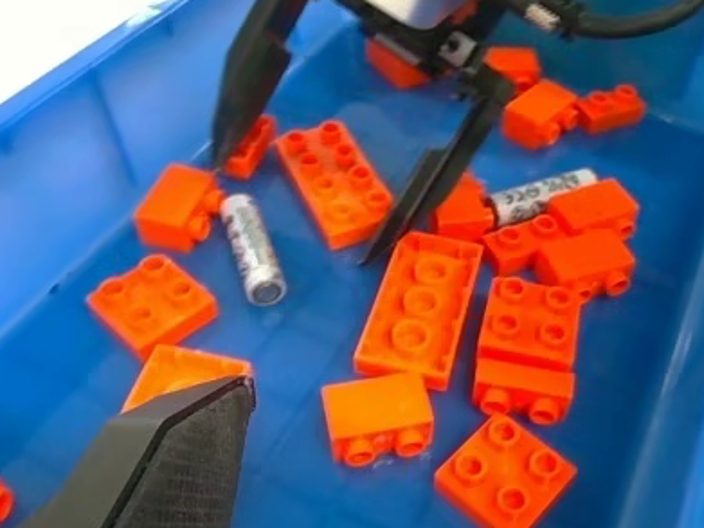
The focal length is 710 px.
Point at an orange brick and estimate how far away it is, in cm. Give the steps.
Location: (152, 307)
Endpoints: (112, 329), (191, 280)
Size in pixels = sqrt((191 - 112)**2 + (329 - 280)**2) = 93 px
Physical size ~ 2.9 cm
Distance = focal length * physical size / size in pixels = 710 * 2.9 / 93 = 22.1 cm
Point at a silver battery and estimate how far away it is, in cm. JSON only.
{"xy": [263, 282], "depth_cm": 23.6}
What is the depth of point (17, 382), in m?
0.219
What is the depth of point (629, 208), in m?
0.266
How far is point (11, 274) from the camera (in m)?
0.224
